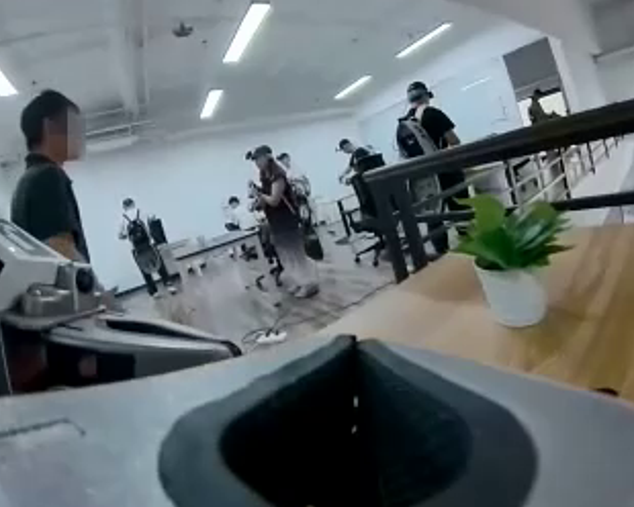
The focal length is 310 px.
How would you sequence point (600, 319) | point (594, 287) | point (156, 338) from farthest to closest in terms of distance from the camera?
point (594, 287), point (600, 319), point (156, 338)

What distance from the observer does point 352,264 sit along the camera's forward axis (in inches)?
143.90

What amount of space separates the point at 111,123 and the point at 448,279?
6.237m

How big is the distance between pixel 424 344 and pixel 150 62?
16.654 ft

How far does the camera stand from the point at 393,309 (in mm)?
597

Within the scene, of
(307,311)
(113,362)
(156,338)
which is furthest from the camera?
(307,311)

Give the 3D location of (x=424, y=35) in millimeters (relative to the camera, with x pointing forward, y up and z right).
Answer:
(4077, 3560, 1760)

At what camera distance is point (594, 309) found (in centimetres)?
33.7

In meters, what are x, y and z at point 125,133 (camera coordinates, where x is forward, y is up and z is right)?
(4.976, 2.032, -3.581)

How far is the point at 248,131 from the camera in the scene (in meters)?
5.543

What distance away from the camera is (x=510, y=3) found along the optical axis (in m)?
1.950

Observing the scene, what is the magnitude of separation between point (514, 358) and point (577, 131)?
2.063ft

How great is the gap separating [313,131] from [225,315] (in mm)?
4039

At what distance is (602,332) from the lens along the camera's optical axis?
0.296m

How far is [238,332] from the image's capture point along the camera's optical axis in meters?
2.774

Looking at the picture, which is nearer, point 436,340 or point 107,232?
point 436,340

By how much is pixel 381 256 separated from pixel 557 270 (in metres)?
3.049

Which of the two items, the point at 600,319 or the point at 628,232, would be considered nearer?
the point at 600,319

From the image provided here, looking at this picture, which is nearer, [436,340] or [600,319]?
[600,319]

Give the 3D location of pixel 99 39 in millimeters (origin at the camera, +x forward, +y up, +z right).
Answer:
(2845, 2455, -2806)

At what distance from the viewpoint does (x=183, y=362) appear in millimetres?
159

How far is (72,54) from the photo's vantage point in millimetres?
2889

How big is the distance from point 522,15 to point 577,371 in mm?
3664
